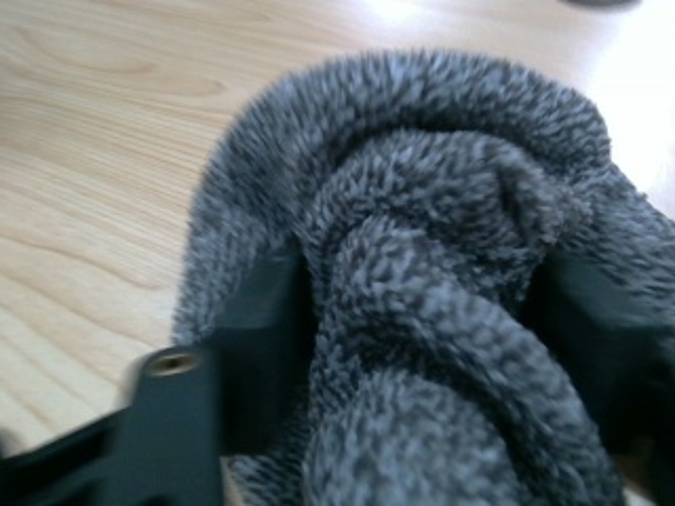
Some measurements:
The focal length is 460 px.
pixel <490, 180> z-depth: 0.076 m.
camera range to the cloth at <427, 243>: 0.076 m.
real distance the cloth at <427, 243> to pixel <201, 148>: 0.133 m.
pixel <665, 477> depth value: 0.057 m.
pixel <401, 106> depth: 0.087 m.
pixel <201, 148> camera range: 0.184 m.
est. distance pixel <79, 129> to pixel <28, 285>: 0.080 m.
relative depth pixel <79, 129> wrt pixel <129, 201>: 0.030 m.
